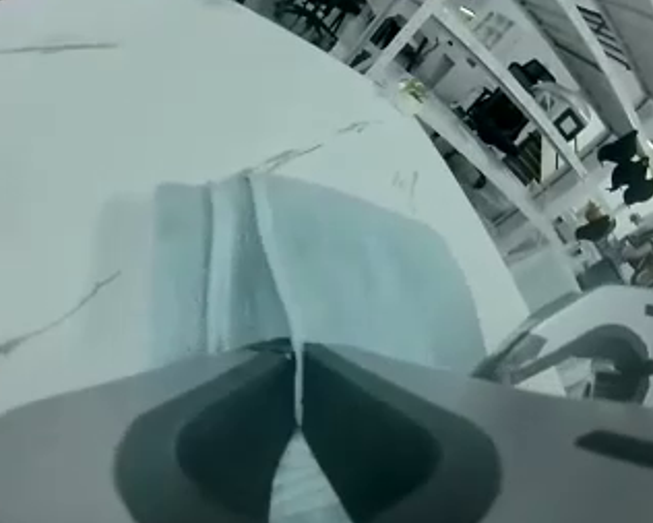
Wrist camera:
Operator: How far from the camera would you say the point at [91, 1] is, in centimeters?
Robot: Somewhere near 19.2 cm.
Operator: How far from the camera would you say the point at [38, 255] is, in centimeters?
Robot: Somewhere near 10.7 cm.
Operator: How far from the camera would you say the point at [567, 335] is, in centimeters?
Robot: Somewhere near 14.2 cm.
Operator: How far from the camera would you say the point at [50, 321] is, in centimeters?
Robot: Somewhere near 10.2 cm.
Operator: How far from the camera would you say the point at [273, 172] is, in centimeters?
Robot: Somewhere near 24.0 cm.
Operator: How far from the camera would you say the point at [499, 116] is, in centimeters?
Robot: Somewhere near 237.3 cm.
